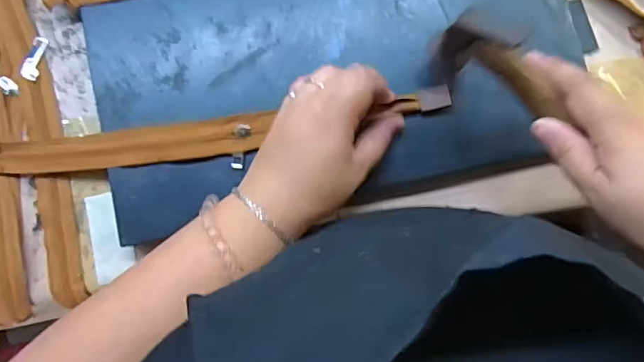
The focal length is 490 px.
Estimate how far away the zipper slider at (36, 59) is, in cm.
44.3
